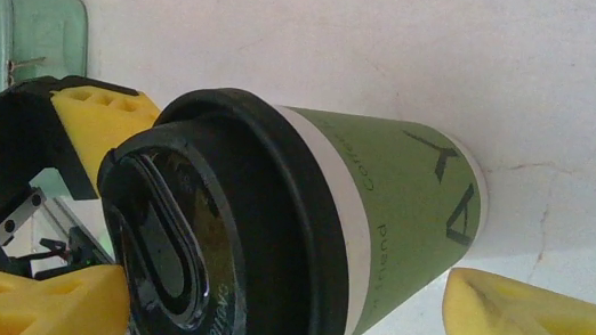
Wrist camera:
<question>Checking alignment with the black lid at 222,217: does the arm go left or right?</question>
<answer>left</answer>
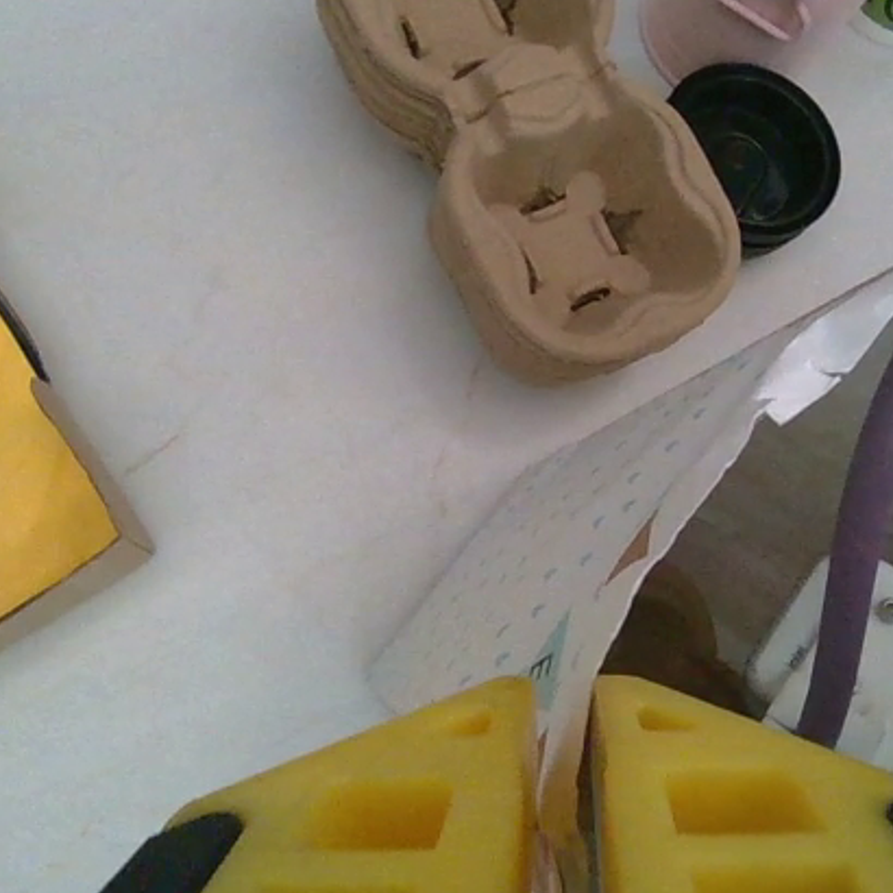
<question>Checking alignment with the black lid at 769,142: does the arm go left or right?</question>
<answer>right</answer>
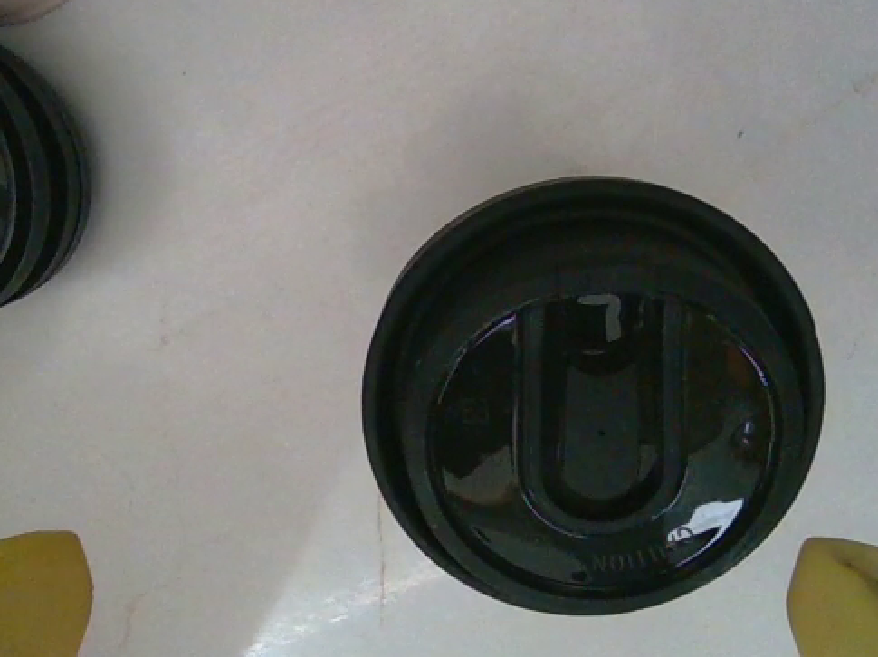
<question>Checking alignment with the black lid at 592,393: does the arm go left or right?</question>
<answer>right</answer>
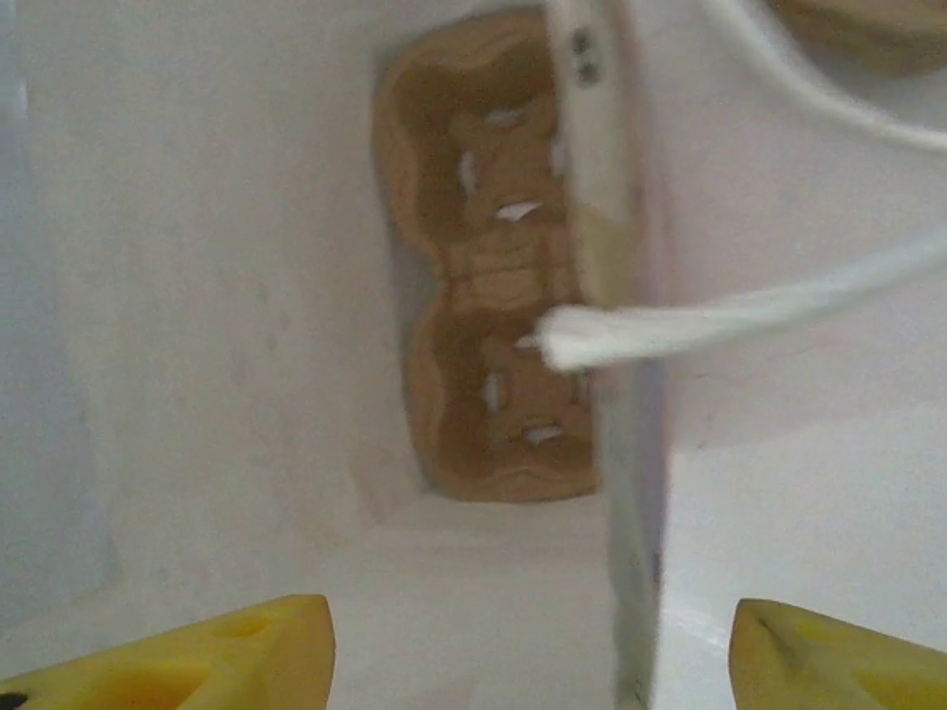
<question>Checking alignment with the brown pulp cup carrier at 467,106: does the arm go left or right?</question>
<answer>left</answer>
